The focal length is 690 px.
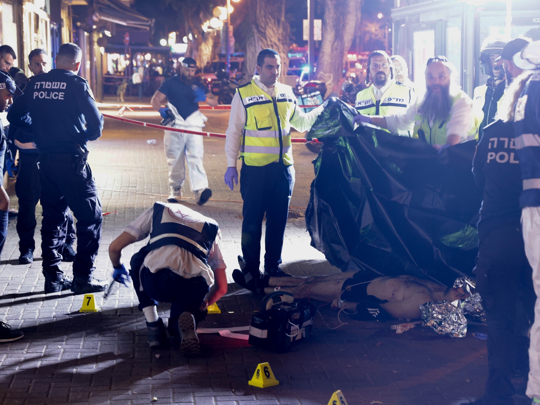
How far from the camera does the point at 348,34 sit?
28721 millimetres

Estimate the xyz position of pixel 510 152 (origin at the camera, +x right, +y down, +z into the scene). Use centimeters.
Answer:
(126, -27, 364)

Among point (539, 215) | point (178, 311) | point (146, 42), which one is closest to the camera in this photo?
point (539, 215)

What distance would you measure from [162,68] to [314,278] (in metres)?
48.6

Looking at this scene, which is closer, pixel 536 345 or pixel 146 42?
pixel 536 345

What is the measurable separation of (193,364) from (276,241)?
6.57ft

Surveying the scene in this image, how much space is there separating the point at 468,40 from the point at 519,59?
704 cm

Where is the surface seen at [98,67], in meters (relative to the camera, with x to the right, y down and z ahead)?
(-10.38, -8.19, 42.19)

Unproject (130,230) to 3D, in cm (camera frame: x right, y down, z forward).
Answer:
(-95, 19, 474)

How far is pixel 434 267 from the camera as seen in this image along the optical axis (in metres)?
5.46

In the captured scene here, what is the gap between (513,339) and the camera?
3.82 metres

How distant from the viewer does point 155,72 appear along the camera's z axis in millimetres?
49109

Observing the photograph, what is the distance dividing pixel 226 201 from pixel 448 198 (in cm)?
559

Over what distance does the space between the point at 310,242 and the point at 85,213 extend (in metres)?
2.46

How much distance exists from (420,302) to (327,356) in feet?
3.28

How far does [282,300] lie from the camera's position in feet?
17.1

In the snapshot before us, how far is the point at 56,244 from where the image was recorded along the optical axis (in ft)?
20.6

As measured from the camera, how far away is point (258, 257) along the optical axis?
627cm

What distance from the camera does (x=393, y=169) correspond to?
226 inches

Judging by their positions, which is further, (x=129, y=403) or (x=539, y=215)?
(x=129, y=403)

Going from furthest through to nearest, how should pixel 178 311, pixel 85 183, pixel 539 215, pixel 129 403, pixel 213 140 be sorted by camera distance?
pixel 213 140 → pixel 85 183 → pixel 178 311 → pixel 129 403 → pixel 539 215

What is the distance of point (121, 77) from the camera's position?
146ft

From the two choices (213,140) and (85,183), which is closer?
(85,183)
